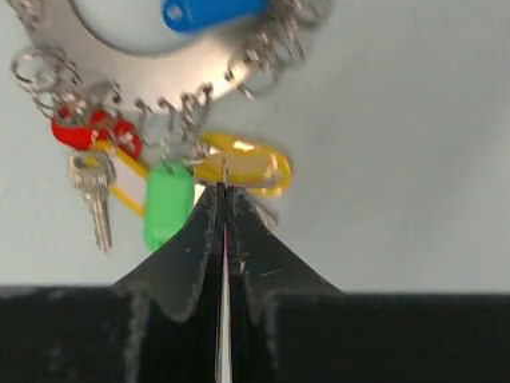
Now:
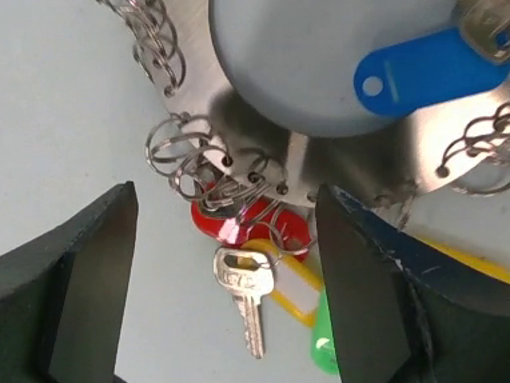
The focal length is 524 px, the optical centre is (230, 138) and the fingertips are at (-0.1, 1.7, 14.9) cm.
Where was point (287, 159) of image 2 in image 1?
[120, 75]
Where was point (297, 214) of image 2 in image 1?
[129, 119]
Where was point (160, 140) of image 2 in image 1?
[21, 61]
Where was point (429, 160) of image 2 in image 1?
[218, 68]
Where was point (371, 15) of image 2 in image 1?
out of view
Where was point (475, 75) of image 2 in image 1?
[244, 2]
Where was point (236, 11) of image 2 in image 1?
out of view
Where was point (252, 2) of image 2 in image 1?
out of view
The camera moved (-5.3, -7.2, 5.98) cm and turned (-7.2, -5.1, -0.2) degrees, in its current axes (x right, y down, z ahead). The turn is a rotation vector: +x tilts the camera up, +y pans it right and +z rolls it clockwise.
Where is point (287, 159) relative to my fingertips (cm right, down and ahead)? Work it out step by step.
Match in image 1: (120, 75)
Lens distortion: small
Corrected for the turn = (120, 75) rotated by (7.2, 5.1, 0.2) degrees = (166, 8)
Disparity in y = 8 - 159 = -151 px
Pixels from centre = 8 - 138 = -130 px
Depth = (focal length * move down - pixels from centre * move ahead) / disparity = (524 * (-7.2) - (-130) * 5.98) / (-151) = (-3772.8 - (-777.4)) / (-151) = -2995.4 / (-151) = 19.8 cm
Right of the camera = (x - centre x) * depth / focal length = (287 - 230) * 19.8 / 524 = 2.2 cm
Down from the camera = (y - centre y) * depth / focal length = (159 - 138) * 19.8 / 524 = 0.8 cm
From the fingertips = (right, down, depth) - fingertips = (2.2, 0.8, 19.8) - (-0.1, 1.7, 14.9) = (2.3, -0.9, 4.9) cm
Would the fingertips close on that exact spot? no
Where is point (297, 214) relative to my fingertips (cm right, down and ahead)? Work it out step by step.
Match in image 1: (129, 119)
Lens distortion: small
Corrected for the turn = (129, 119) rotated by (7.2, 5.1, 0.2) degrees = (176, 53)
Disparity in y = 53 - 214 = -161 px
Pixels from centre = 53 - 138 = -85 px
Depth = (focal length * move down - pixels from centre * move ahead) / disparity = (524 * (-7.2) - (-85) * 5.98) / (-161) = (-3772.8 - (-508.3)) / (-161) = -3264.5 / (-161) = 20.3 cm
Right of the camera = (x - centre x) * depth / focal length = (297 - 230) * 20.3 / 524 = 2.6 cm
Down from the camera = (y - centre y) * depth / focal length = (214 - 138) * 20.3 / 524 = 2.9 cm
From the fingertips = (right, down, depth) - fingertips = (2.6, 2.9, 20.3) - (-0.1, 1.7, 14.9) = (2.7, 1.2, 5.4) cm
Would the fingertips close on that exact spot? no
